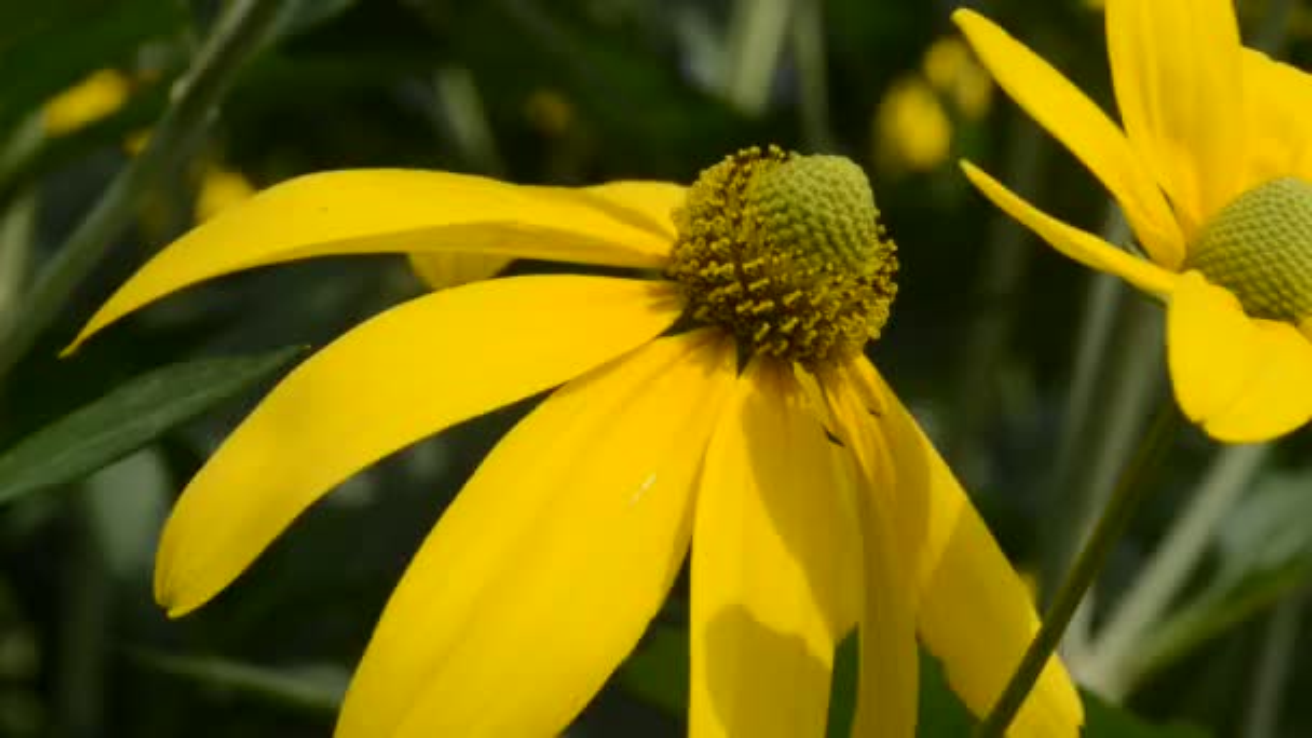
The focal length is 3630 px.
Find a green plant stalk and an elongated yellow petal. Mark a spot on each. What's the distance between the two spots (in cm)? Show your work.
Green plant stalk: pixel (1170, 568), depth ≈ 42.4 cm
Elongated yellow petal: pixel (406, 227), depth ≈ 29.6 cm
Gap across the image ≈ 8.8 cm
Depth gap = 42.4 - 29.6 = 12.8 cm
Straight-line distance = √(gap across the image² + depth gap²) = √(8.8² + 12.8²) = 15.5 cm
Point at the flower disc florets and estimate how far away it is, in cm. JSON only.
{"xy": [786, 255], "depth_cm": 31.9}
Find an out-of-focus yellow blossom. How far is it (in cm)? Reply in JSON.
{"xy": [911, 128], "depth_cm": 64.5}
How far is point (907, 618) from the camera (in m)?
0.300
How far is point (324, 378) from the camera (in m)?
0.288
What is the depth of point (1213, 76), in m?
0.317
